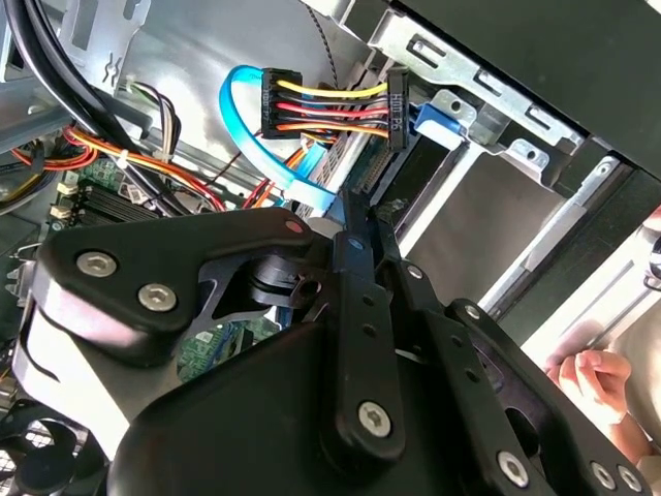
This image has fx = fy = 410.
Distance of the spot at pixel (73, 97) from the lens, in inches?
7.3 in.

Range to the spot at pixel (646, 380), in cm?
49.5 cm.

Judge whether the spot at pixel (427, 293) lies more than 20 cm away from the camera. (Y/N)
N.

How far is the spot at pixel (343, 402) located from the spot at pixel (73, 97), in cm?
19.4 cm.

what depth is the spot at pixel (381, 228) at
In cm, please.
13.9 cm.

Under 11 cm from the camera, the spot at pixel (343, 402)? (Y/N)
Y.

